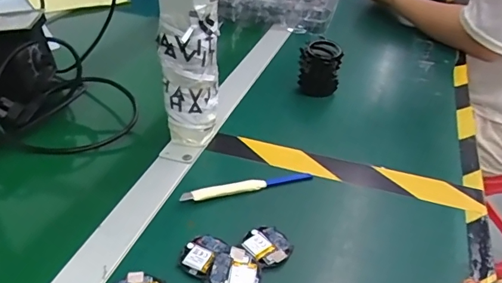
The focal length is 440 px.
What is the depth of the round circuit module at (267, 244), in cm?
38.7
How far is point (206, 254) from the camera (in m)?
0.374
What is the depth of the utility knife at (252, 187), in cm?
45.1
